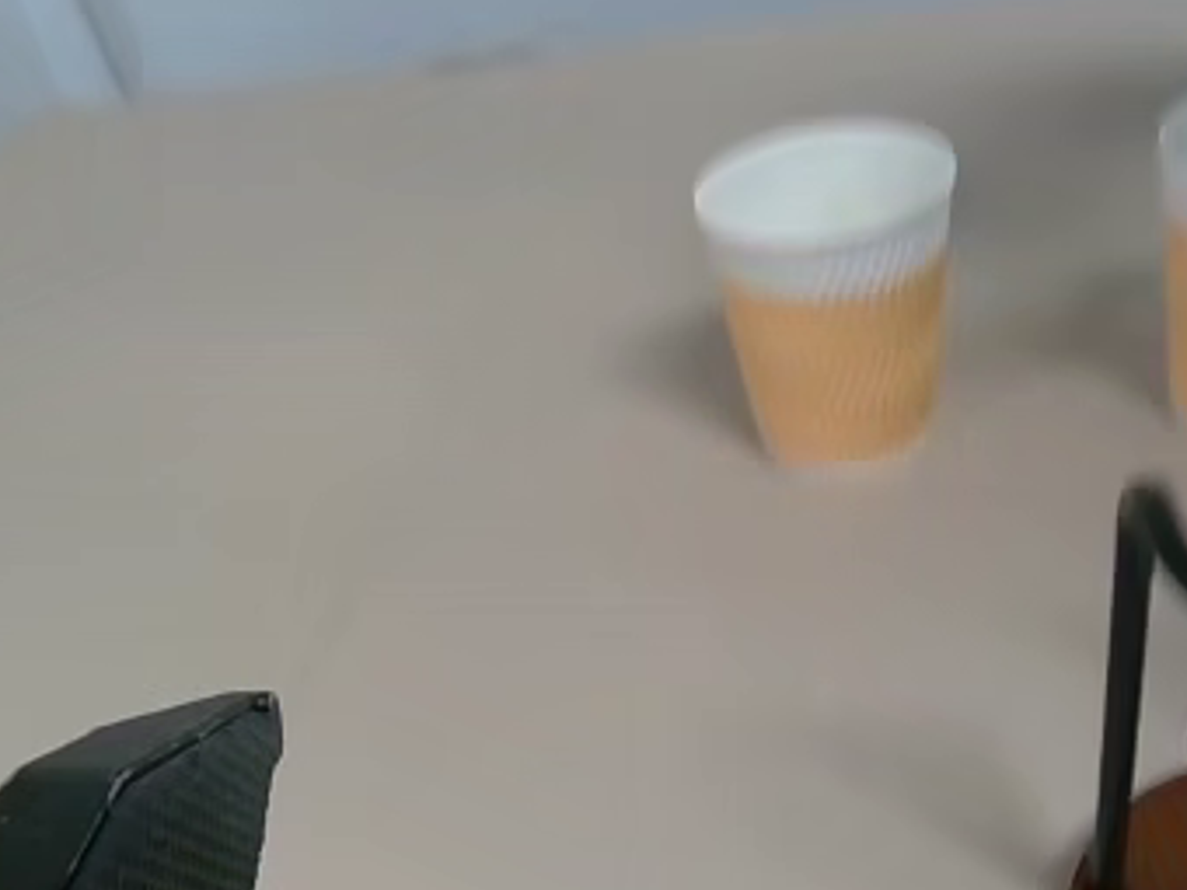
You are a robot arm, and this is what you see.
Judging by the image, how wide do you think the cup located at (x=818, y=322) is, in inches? Around 2.4 inches across.
